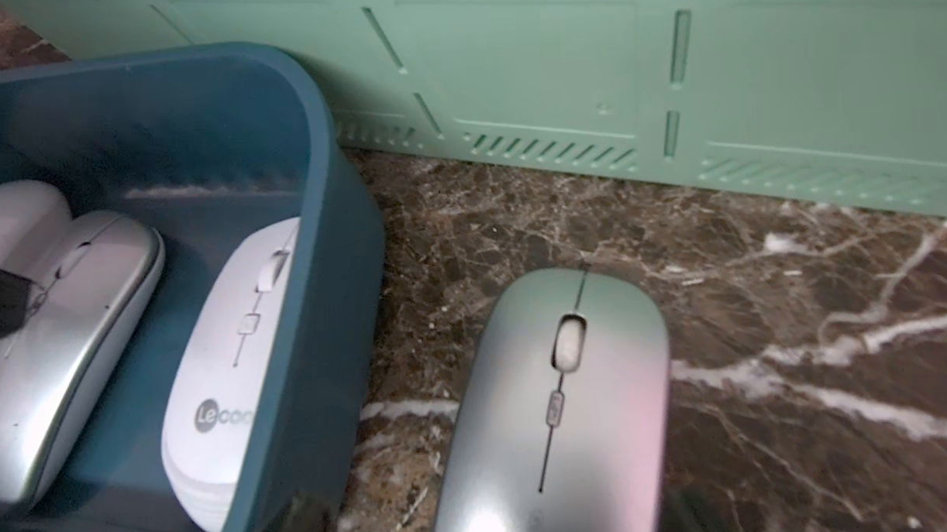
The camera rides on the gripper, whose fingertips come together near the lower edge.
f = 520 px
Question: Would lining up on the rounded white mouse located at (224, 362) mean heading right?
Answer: No.

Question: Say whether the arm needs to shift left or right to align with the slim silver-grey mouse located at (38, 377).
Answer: left

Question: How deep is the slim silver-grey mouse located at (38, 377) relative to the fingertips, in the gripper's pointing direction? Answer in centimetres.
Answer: 8.2

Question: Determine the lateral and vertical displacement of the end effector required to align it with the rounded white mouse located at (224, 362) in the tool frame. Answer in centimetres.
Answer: 8.3 left, then 2.0 down

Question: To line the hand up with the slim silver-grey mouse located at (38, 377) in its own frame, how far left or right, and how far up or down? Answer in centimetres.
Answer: 16.3 left, then 4.2 down

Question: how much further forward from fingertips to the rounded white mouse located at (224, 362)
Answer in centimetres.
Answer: 6.5

